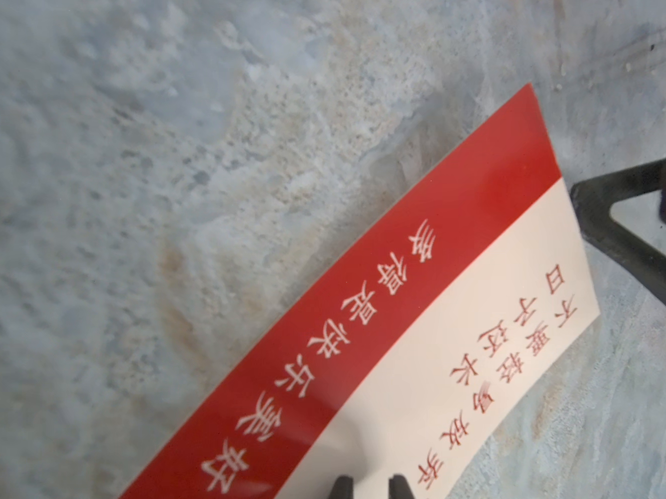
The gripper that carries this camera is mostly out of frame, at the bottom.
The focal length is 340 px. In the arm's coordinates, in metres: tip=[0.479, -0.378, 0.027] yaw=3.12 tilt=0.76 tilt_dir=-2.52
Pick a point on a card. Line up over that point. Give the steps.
Card: pixel (469, 313)
Where the gripper would land: (358, 476)
Error right in the picture: about 0.039 m
Error up in the picture: about 0.045 m
Picture right, in the arm's axes = (cos(yaw), sin(yaw)) = (cos(3.12), sin(3.12)) = (-1.000, 0.022)
Picture up, in the arm's axes = (-sin(yaw), cos(yaw)) = (-0.022, -1.000)
Move = error right * picture right + error up * picture up = 0.039 * (-1.000, 0.022) + 0.045 * (-0.022, -1.000) = (-0.040, -0.044) m
New position = tip + move = (0.479, -0.378) + (-0.040, -0.044) = (0.439, -0.422) m
Distance to move = sqrt((-0.040)^2 + (-0.044)^2) = 0.059 m
Lined up already (within 0.02 m)? 0.059 >= 0.02, so no
